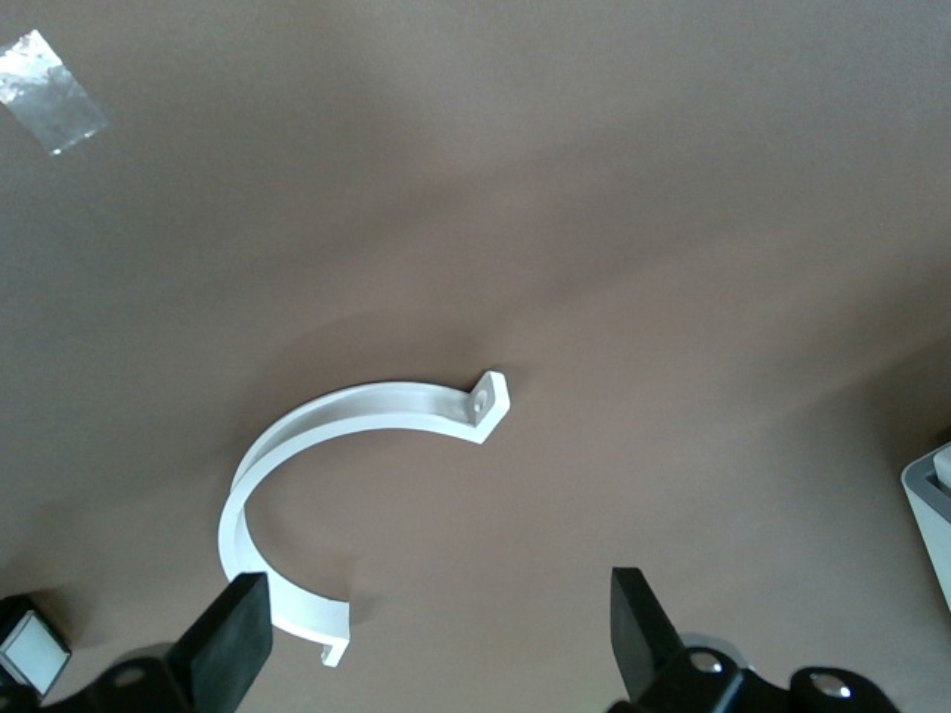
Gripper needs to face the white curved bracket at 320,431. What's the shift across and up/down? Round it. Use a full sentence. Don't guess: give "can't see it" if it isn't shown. Centering the claw on the white curved bracket at 320,431 means moving it 6 cm to the left and 3 cm up.
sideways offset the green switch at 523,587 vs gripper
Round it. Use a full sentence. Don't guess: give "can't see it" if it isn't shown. can't see it
